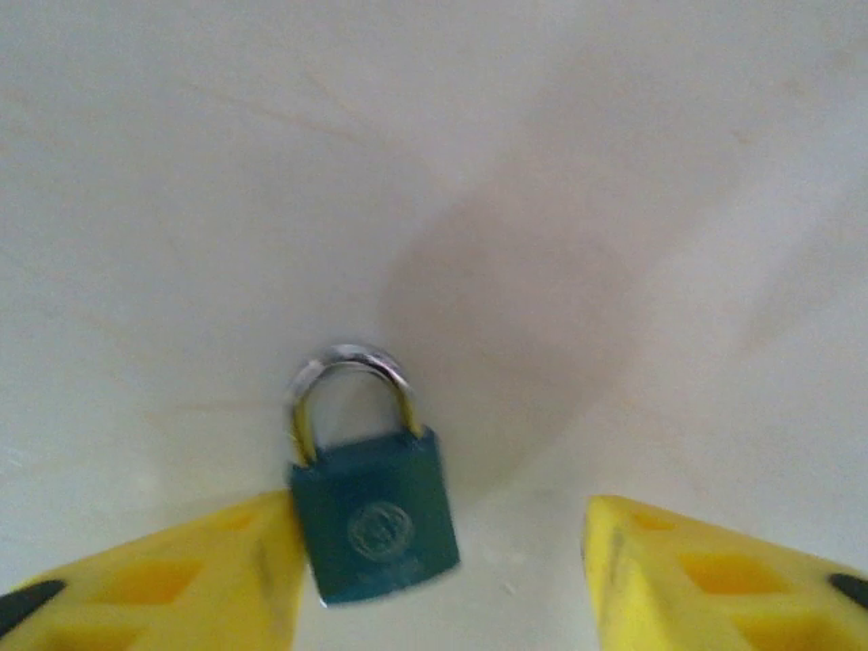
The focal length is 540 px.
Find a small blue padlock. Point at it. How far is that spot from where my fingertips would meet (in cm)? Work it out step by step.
Where the fingertips would meet: pixel (443, 523), depth ≈ 9.4 cm
Small blue padlock: pixel (372, 505), depth ≈ 8.4 cm
Ahead = object depth - fingertip depth = 8.4 - 9.4 = -1.0 cm
Right of the fingertips ≈ -1.1 cm
Down from the fingertips ≈ -0.6 cm
Distance = √(ahead² + right² + down²) = √((-1.0)² + (-1.1)² + (-0.6)²) = 1.6 cm
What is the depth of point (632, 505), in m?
0.085
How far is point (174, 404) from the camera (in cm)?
8.4
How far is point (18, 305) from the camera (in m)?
0.076
